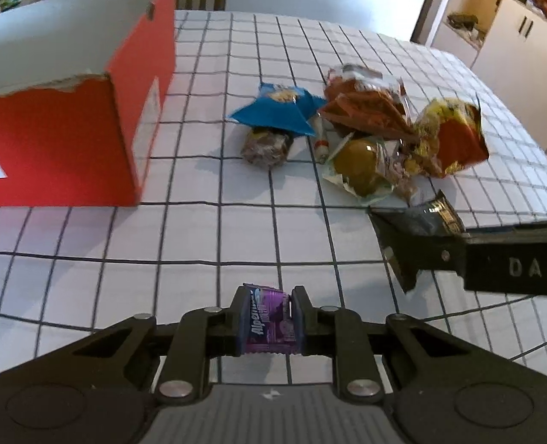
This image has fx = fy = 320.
Measure how far the open red cardboard box at (x=60, y=139) and the small purple candy packet at (x=270, y=322) are from each other. Give it in centimeters. Answer: Approximately 14.8 centimeters
Can you tell if the small purple candy packet at (x=270, y=322) is more than 23 centimeters away from the camera? (Y/N) Answer: N
Tell me how far into the scene the open red cardboard box at (x=60, y=139) sits, measured from the camera. Give it in centimeters. Answer: Approximately 14.6 centimeters
Estimate how far from the lens the point at (x=448, y=117) is. Give it in centimeters. Answer: Approximately 22.9 centimeters
Give me the direct distance from the point at (x=448, y=117) to the point at (x=236, y=186). Give it in centimeters. Answer: Approximately 18.4 centimeters
Which sits in front relative to the camera, the point at (x=236, y=186) or the point at (x=140, y=136)? Answer: The point at (x=140, y=136)
